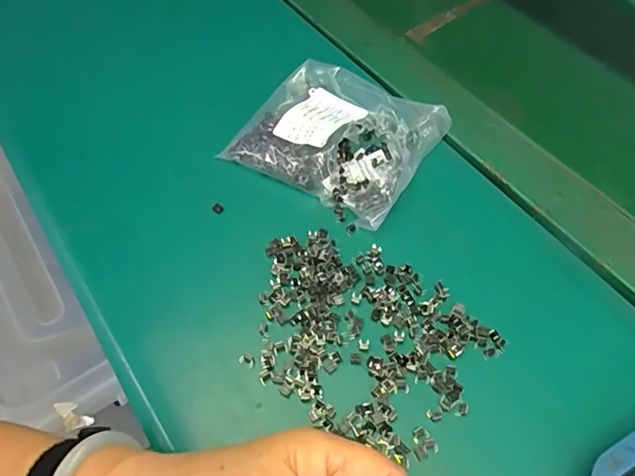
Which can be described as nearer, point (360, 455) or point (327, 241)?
point (360, 455)

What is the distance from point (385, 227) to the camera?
1.187 ft

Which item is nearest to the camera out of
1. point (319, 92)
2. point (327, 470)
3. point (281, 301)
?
point (327, 470)

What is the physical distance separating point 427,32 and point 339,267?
0.31 m

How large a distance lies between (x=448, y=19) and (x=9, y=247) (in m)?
0.71

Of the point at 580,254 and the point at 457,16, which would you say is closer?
the point at 580,254

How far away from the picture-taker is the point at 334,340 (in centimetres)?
31.6

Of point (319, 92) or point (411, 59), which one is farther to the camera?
point (411, 59)

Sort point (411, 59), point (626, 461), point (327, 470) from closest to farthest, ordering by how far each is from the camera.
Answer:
1. point (327, 470)
2. point (626, 461)
3. point (411, 59)

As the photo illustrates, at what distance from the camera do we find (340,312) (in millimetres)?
328

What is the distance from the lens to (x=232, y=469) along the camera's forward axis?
21.3cm

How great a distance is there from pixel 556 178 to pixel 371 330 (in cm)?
20.1

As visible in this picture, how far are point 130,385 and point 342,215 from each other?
183 mm

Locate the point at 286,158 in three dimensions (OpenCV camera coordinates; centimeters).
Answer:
(-2.3, -6.1, 38.1)

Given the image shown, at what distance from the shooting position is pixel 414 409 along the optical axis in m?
0.29

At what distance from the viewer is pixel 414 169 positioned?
1.284 ft

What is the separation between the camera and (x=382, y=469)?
0.22m

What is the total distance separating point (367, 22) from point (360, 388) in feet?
1.27

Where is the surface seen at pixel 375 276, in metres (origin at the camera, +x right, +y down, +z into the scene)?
(0.041, 0.027, 0.343)

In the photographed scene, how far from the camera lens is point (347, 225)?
370 millimetres

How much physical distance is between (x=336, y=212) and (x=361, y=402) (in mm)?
143

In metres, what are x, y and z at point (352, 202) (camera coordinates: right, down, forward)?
(0.027, -0.027, 0.378)

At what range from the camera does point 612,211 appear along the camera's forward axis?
14.24 inches
